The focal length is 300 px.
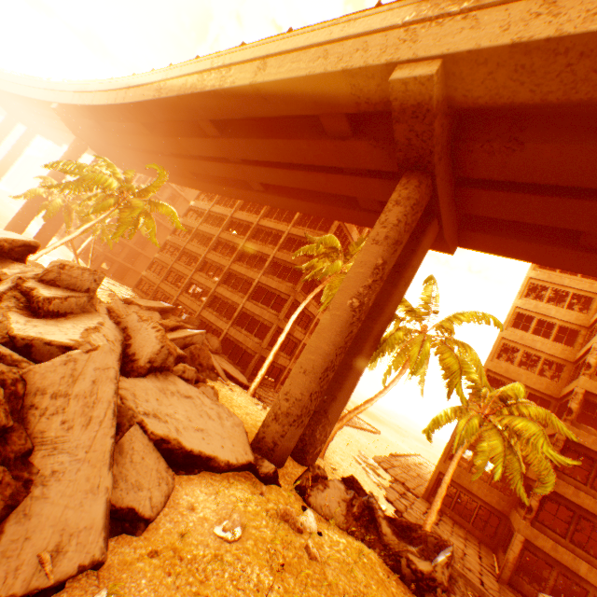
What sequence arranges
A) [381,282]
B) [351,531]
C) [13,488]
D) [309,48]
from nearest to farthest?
[13,488] → [351,531] → [381,282] → [309,48]

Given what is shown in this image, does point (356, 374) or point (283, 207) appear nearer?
point (356, 374)

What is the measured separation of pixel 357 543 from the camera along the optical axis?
8.34 metres

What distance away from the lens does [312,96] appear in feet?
46.8

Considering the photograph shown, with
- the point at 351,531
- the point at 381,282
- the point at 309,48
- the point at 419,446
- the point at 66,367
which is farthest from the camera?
the point at 419,446

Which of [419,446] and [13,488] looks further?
[419,446]

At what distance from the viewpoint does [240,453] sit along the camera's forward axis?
373 inches

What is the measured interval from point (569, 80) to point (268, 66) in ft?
41.9

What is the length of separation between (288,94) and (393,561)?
1910cm

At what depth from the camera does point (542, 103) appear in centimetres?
955

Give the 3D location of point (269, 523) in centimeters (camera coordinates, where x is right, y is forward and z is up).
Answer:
(-71, 719, -542)

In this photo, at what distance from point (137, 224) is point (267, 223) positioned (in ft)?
44.3

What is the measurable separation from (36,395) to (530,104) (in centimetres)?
1488

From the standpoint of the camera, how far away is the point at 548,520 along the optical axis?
2636 cm

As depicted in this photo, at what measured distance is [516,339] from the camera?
965 inches

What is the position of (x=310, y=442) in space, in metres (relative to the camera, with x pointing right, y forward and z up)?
(0.52, 13.27, -6.41)

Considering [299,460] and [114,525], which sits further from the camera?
[299,460]

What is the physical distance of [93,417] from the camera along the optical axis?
497 cm

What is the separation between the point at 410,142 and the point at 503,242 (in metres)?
8.58

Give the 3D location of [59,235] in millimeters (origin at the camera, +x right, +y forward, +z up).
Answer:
(-48895, 61000, 12867)

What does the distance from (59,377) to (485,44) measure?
45.4ft

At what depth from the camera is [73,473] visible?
4.39 metres

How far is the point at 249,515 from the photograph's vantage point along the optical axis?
23.5 ft
